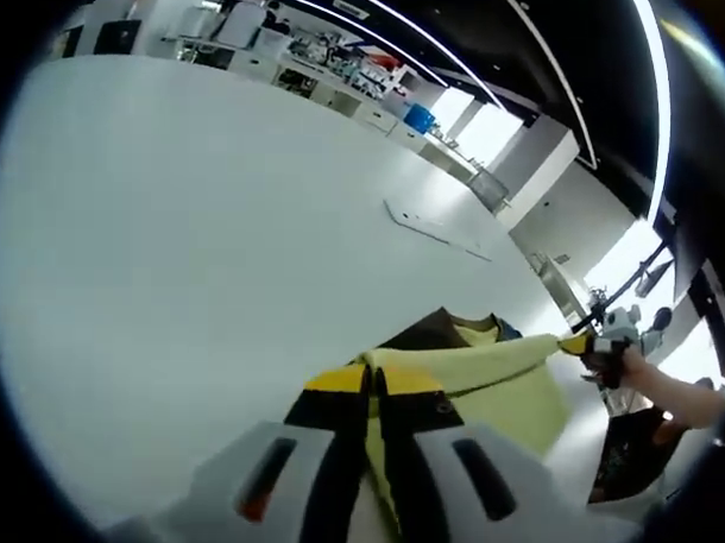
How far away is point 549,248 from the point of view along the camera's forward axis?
3.94 meters

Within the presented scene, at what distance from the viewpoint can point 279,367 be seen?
0.14 m

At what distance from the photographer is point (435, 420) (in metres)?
0.07

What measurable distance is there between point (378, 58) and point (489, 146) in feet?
12.25

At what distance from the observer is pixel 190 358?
0.350 ft

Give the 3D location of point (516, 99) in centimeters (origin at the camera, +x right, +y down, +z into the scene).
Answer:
(333.0, -371.3, 368.6)

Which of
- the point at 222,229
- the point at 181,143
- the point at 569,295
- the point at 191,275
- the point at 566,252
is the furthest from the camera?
the point at 566,252

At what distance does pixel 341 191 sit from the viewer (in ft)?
1.06

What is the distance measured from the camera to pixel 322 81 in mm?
1704

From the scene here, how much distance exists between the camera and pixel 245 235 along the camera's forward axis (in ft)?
0.61

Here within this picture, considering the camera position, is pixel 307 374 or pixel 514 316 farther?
pixel 514 316

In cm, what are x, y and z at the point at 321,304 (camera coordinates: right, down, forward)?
(-3.1, 2.5, 18.5)

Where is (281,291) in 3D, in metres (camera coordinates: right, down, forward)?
(-0.058, 0.015, 0.172)

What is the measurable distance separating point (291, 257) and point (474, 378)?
0.19m

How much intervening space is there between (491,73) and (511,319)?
582.5 cm

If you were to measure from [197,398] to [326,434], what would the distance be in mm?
81

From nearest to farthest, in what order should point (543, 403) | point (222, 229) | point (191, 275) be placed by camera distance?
1. point (191, 275)
2. point (222, 229)
3. point (543, 403)

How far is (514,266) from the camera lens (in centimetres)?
59.0

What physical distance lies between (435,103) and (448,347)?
7.98 meters

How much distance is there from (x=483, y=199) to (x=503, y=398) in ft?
9.53

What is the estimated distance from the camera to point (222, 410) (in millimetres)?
99

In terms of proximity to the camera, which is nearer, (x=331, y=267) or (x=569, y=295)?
(x=331, y=267)

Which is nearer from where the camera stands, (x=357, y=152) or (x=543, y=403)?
(x=543, y=403)
